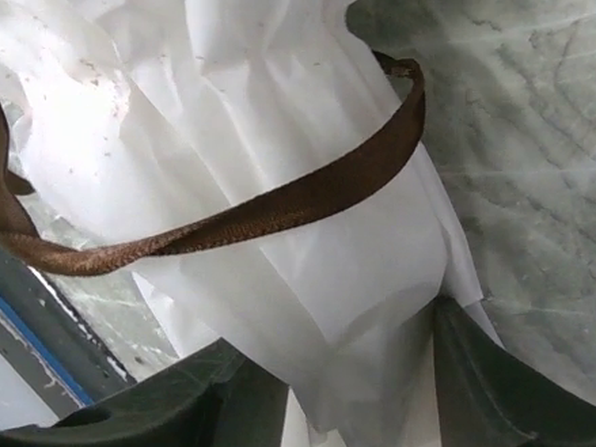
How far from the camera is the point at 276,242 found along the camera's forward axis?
10.3 centimetres

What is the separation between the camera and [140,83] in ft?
0.316

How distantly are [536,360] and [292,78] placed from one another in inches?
3.65

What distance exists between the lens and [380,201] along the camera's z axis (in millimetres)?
107

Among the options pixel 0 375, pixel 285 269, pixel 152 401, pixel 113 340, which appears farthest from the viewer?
pixel 0 375

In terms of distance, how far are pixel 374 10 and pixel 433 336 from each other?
0.237 ft

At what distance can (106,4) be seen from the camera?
0.294 feet

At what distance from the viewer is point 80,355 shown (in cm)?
31.5

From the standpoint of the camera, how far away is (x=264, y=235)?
97mm

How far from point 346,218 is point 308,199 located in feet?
0.034

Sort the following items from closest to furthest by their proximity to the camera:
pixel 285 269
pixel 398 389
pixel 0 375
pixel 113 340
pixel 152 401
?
1. pixel 152 401
2. pixel 285 269
3. pixel 398 389
4. pixel 113 340
5. pixel 0 375

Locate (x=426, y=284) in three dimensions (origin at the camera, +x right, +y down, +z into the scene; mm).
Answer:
(26, 12, 116)

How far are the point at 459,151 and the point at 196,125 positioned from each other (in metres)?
0.056

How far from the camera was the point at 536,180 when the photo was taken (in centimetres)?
11.4

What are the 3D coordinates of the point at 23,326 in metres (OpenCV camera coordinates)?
(-0.144, 0.055, 0.337)

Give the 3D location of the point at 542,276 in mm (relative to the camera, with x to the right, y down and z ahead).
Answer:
(54, 12, 125)

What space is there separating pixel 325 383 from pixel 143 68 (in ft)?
0.220

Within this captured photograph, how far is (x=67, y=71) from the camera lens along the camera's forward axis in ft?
0.332

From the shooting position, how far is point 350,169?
0.099 meters

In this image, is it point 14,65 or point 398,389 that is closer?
point 14,65

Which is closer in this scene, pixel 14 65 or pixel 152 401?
pixel 152 401

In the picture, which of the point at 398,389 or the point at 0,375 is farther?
the point at 0,375

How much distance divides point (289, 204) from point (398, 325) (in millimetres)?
38
